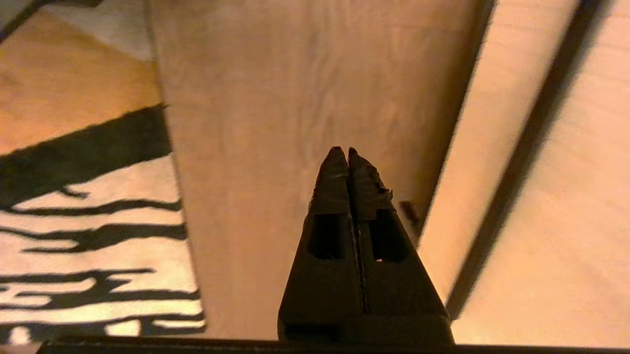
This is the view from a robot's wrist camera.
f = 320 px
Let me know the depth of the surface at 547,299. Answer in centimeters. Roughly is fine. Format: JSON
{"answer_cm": 30}
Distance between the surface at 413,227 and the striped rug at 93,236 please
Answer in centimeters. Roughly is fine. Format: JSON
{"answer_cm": 64}
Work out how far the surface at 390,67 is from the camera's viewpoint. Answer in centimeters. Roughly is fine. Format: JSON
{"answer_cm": 53}
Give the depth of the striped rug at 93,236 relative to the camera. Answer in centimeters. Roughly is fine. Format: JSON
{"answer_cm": 62}
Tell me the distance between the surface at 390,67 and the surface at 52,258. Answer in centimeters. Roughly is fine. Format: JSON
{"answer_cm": 74}
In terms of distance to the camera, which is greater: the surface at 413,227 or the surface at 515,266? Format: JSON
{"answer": "surface at 413,227"}
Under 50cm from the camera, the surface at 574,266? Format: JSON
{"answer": true}
